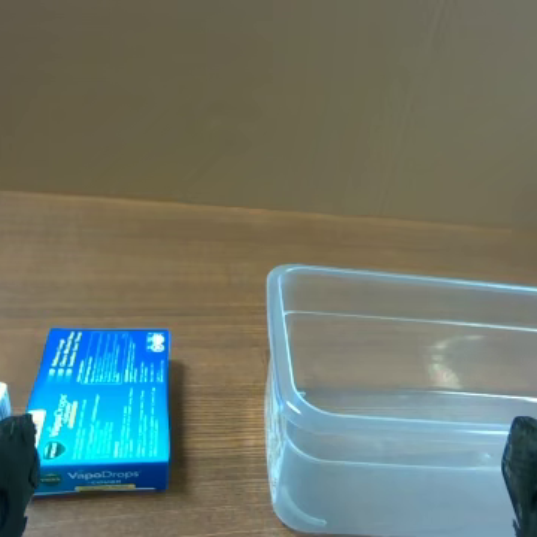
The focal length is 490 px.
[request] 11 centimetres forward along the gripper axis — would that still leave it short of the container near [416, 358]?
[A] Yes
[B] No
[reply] A
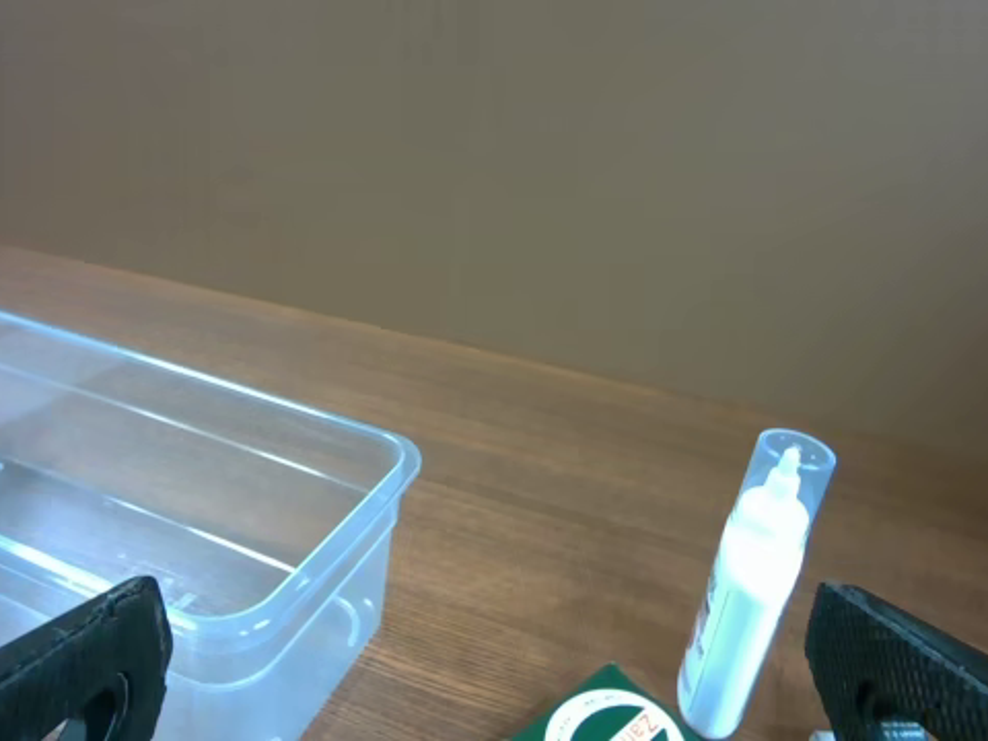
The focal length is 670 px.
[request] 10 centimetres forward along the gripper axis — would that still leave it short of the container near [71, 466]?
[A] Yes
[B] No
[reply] A
